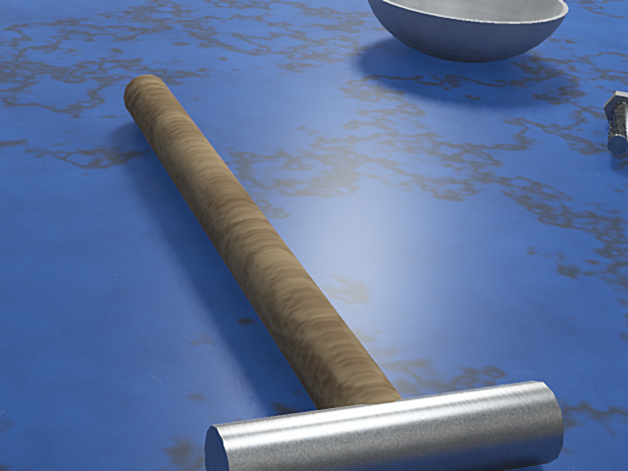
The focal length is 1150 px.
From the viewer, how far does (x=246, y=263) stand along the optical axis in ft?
1.451

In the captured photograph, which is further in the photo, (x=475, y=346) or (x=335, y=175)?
(x=335, y=175)

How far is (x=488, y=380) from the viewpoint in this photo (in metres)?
0.420

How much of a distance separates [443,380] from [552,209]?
18.1cm

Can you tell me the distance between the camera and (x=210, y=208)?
0.484 m

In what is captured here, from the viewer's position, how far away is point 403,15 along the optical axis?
2.466 feet

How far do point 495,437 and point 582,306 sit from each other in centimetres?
14.1

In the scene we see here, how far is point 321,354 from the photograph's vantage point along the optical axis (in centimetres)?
38.1

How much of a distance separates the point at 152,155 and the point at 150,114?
0.021 metres

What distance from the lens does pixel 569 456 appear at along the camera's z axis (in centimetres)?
38.1

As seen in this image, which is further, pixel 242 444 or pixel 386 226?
pixel 386 226

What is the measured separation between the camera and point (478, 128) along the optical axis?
668mm

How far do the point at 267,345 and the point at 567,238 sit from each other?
181 mm

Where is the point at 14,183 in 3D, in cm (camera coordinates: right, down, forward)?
(-14.0, -2.4, 53.6)

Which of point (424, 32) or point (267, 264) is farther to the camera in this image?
point (424, 32)

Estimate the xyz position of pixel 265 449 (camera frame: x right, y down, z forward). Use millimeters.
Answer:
(-14, 61, 329)

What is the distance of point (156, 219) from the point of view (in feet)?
1.693
